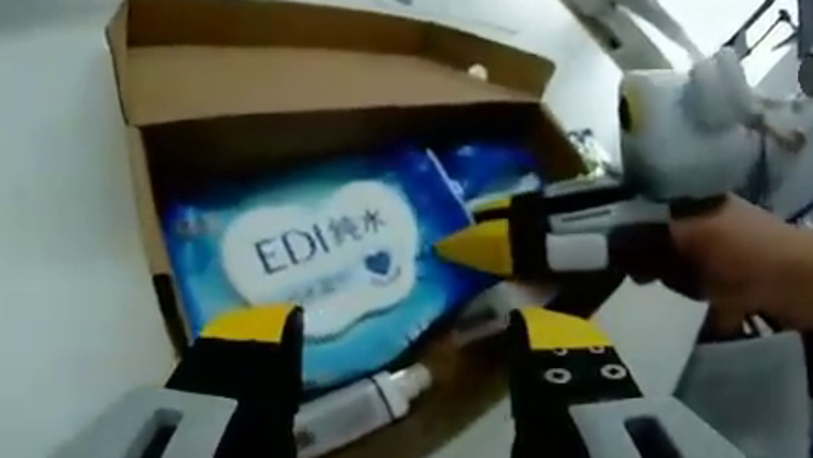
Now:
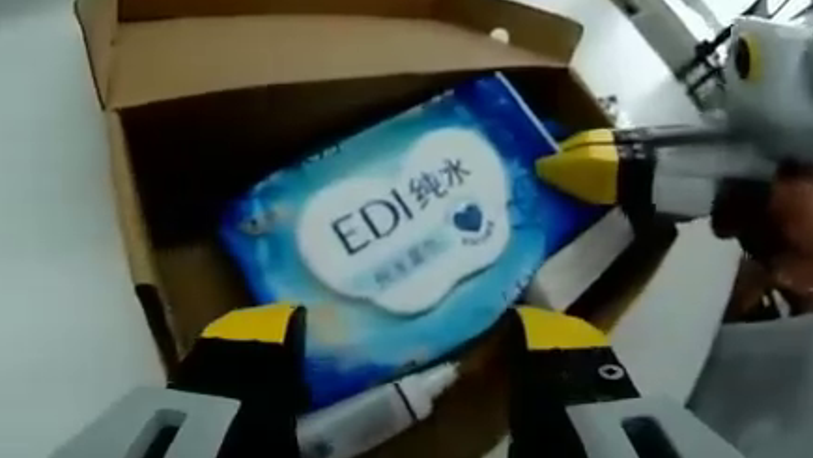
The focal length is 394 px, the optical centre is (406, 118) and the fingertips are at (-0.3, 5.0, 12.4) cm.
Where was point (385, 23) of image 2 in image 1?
[374, 58]
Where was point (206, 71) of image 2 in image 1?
[214, 96]
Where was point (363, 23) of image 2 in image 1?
[353, 57]
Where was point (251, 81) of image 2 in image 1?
[255, 107]
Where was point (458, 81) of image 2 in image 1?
[436, 116]
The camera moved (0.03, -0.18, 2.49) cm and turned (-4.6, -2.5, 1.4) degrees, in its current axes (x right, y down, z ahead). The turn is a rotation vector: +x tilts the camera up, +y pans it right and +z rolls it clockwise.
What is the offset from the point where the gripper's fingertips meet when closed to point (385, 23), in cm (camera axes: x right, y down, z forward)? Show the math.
In image 1: (374, 58)
Lens distortion: small
Corrected for the turn = (374, 58) rotated by (4.6, 2.5, -1.4) degrees = (389, 26)
Shift in x = 389 - 385 = 4 px, too small to triangulate
Depth by eye: about 32.4 cm
Right of the camera: about -1.7 cm
Down from the camera: about -8.0 cm
From the fingertips = (right, down, depth) - fingertips = (-1.7, -8.0, 32.4) - (-0.3, 5.0, 12.4) = (-1.4, -13.0, 20.0) cm
Would closing now pinch that exact spot? no
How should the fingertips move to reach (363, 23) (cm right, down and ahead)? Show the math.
In image 1: (353, 57)
Lens distortion: small
Corrected for the turn = (353, 57) rotated by (4.6, 2.5, -1.4) degrees = (368, 26)
Shift in x = 368 - 363 = 5 px, too small to triangulate
Depth by eye: about 30.4 cm
Right of the camera: about -3.4 cm
Down from the camera: about -7.5 cm
From the fingertips = (right, down, depth) - fingertips = (-3.4, -7.5, 30.4) - (-0.3, 5.0, 12.4) = (-3.1, -12.5, 18.0) cm
Would closing now pinch that exact spot? no
